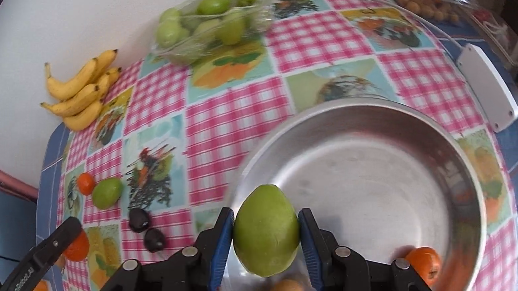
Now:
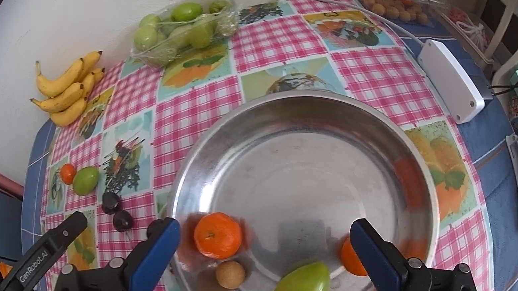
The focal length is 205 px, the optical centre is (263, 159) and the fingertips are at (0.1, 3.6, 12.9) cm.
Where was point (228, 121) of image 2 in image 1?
[284, 130]
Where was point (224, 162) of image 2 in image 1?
[277, 176]
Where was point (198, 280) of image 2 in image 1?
out of view
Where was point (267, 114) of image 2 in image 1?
[325, 123]
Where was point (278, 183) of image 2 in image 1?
[337, 199]
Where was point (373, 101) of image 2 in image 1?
[423, 108]
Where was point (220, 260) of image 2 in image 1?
[274, 280]
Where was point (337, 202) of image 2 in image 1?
[396, 217]
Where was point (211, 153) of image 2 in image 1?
[264, 166]
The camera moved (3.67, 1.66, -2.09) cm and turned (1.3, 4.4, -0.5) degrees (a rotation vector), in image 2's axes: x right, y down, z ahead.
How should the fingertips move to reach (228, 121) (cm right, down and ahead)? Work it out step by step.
Same point in image 1: (284, 130)
Lens distortion: small
Corrected for the turn = (284, 130) rotated by (-1.3, -4.4, 0.5) degrees = (268, 135)
Shift in x = 268 − 228 = 40 px
Pixels from centre = 268 − 263 = 5 px
Depth = (focal length × move right − pixels from centre × move ahead) / shift = (205 × 3.67 − 5 × (-2.09)) / 40 = (752.35 − (-10.45)) / 40 = 762.8 / 40 = 19.1 cm
Right of the camera ≈ -3.4 cm
Down from the camera ≈ -3.6 cm
From the fingertips = (right, down, depth) − fingertips = (-3.4, -3.6, 19.1) − (0.1, 3.6, 12.9) = (-3.5, -7.2, 6.2) cm
Between the fingers? no
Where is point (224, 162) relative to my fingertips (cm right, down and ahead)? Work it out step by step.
Same point in image 1: (277, 176)
Lens distortion: small
Corrected for the turn = (277, 176) rotated by (-1.3, -4.4, 0.5) degrees = (261, 181)
Shift in x = 261 − 224 = 37 px
Pixels from centre = 261 − 263 = -2 px
Depth = (focal length × move right − pixels from centre × move ahead) / shift = (205 × 3.67 − (-2) × (-2.09)) / 37 = (752.35 − 4.18) / 37 = 748.17 / 37 = 20.2 cm
Right of the camera = (x − centre x) × depth / focal length = (224 − 263) × 20.2 / 205 = -3.8 cm
Down from the camera = (y − centre y) × depth / focal length = (162 − 159) × 20.2 / 205 = 0.3 cm
From the fingertips = (right, down, depth) − fingertips = (-3.8, 0.3, 20.2) − (0.1, 3.6, 12.9) = (-3.9, -3.3, 7.3) cm
Between the fingers? no
